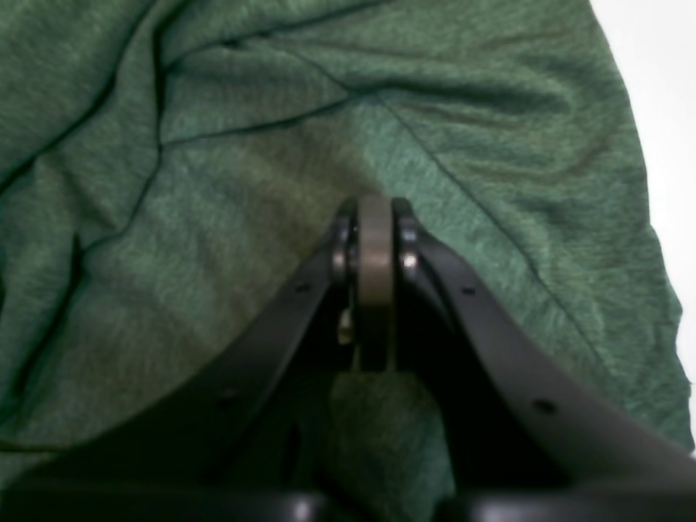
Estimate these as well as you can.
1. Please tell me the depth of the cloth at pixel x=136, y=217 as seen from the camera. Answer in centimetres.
Roughly 13.6 cm.
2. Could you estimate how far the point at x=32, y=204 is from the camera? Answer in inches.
The point at x=32, y=204 sits about 5.3 in away.
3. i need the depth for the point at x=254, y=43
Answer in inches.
The camera is 5.4 in from the point at x=254, y=43.
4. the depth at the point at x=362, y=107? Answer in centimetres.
About 13.1 cm.
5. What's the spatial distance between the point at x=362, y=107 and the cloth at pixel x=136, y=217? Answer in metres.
The distance is about 0.082 m.
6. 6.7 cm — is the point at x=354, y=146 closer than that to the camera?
nope
